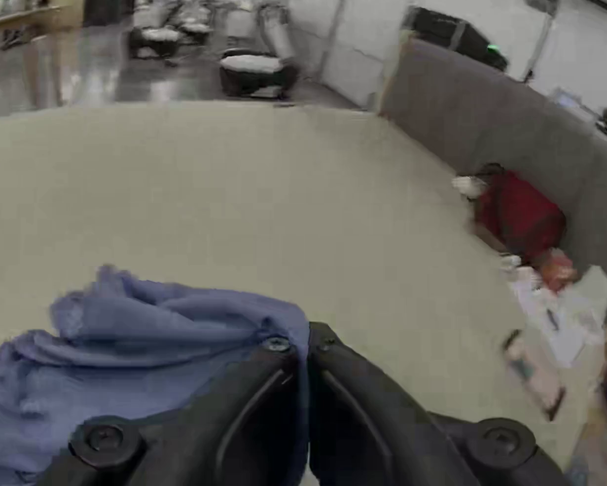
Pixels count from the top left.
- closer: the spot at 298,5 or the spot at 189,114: The spot at 189,114
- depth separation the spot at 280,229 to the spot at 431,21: 95.9 in
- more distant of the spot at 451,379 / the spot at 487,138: The spot at 487,138
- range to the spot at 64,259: 10.8 in
